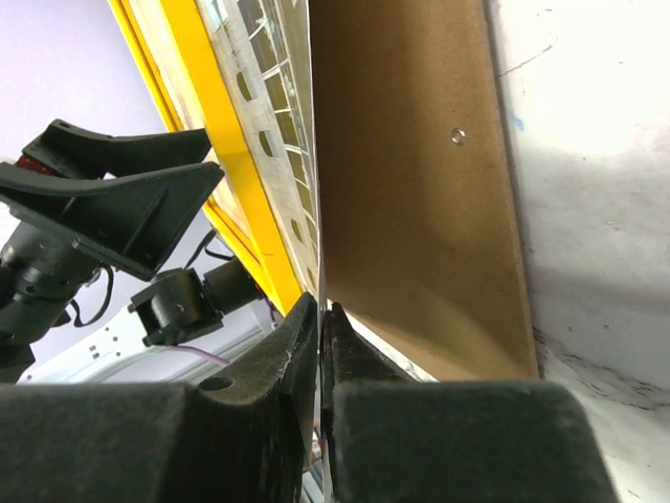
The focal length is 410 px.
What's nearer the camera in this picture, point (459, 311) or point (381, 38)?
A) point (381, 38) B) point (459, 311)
A
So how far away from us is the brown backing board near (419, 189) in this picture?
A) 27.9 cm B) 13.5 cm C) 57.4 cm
B
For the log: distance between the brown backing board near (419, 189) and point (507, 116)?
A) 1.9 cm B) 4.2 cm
B
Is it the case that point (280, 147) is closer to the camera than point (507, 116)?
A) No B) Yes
A
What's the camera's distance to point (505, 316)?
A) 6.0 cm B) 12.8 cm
B
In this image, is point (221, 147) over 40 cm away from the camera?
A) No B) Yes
A
